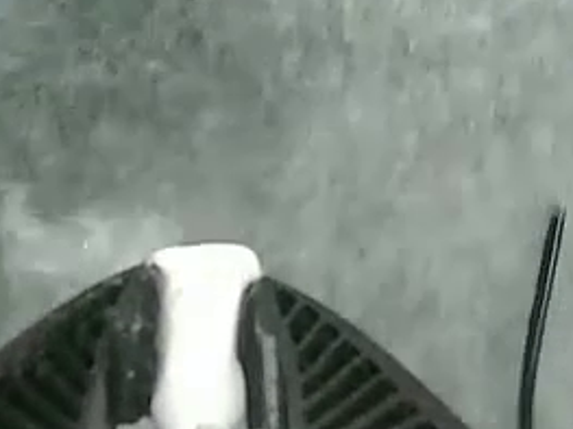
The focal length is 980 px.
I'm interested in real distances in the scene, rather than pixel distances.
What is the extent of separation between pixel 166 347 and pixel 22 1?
0.169 m

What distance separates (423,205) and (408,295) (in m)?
0.028

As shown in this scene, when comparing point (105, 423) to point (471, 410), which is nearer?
point (105, 423)

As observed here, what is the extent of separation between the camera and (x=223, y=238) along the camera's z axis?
0.289m

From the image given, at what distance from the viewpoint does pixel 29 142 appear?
272mm

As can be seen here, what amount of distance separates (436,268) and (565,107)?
6.9 centimetres

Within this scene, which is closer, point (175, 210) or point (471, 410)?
point (175, 210)

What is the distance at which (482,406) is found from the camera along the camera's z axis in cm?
31.7

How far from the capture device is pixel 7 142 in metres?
0.270

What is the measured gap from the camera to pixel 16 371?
109 millimetres

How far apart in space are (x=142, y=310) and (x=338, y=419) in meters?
0.033

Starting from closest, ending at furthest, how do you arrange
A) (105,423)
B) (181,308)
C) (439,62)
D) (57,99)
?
(105,423)
(181,308)
(57,99)
(439,62)

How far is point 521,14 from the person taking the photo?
1.033 feet

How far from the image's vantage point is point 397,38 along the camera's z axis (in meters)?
0.303

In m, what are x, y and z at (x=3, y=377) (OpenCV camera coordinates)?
(-0.030, 0.017, 0.107)

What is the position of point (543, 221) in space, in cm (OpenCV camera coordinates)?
(8.3, 0.2, 32.0)

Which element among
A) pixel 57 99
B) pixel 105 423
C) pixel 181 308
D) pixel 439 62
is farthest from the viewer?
pixel 439 62

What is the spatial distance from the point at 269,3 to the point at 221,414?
7.40 inches

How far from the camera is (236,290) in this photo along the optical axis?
0.452ft

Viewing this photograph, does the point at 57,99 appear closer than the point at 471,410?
Yes

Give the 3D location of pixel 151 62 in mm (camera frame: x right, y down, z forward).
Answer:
(-39, -44, 280)

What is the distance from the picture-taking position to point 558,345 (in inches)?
12.75

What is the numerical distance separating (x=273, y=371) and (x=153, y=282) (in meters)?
0.024
